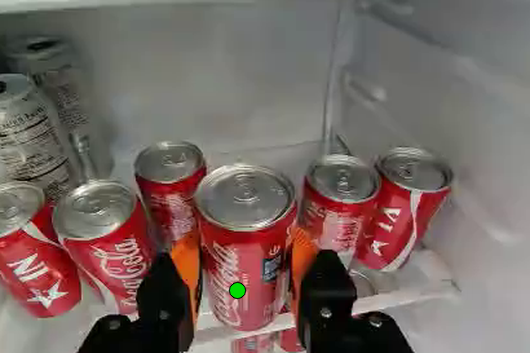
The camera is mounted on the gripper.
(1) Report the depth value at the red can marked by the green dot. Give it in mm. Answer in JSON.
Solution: {"estimate_mm": 177}
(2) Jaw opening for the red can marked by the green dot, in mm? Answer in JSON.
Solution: {"estimate_mm": 46}
